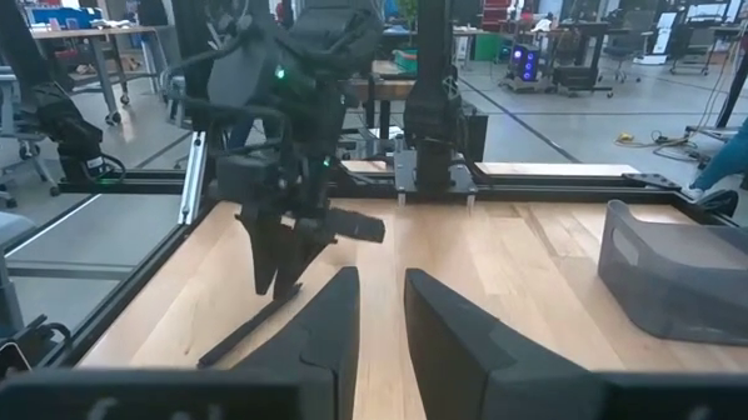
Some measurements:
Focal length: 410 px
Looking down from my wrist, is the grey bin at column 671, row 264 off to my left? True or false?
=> False.
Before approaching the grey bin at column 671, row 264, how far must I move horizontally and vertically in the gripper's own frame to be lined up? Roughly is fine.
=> It's 0.26 meters right and 0.10 meters down in the gripper's frame.
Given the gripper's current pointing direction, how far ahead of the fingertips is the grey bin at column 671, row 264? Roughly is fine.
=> 0.21 meters more.
